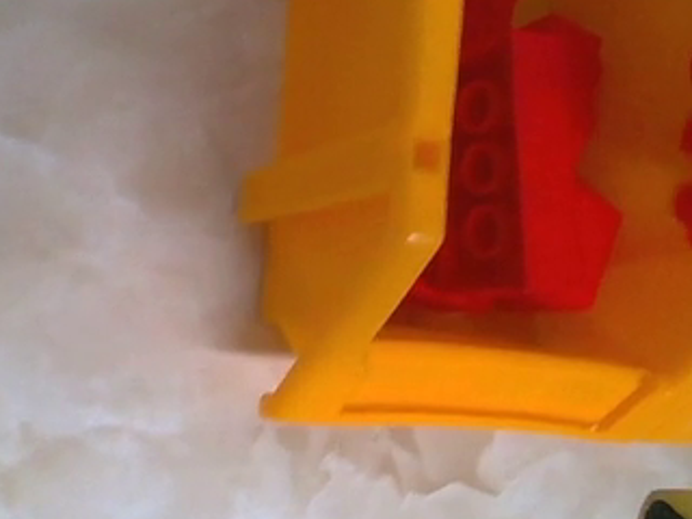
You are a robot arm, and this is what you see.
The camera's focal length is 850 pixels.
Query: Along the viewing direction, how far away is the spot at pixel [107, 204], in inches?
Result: ~8.3 in.
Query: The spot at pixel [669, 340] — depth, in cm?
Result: ~24.8 cm.
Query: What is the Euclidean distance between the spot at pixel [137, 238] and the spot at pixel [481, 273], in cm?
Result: ~8.8 cm.
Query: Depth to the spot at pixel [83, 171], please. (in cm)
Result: ~20.8 cm.
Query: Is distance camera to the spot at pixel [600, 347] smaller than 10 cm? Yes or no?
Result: No.
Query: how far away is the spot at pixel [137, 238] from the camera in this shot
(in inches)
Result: ~8.5 in.
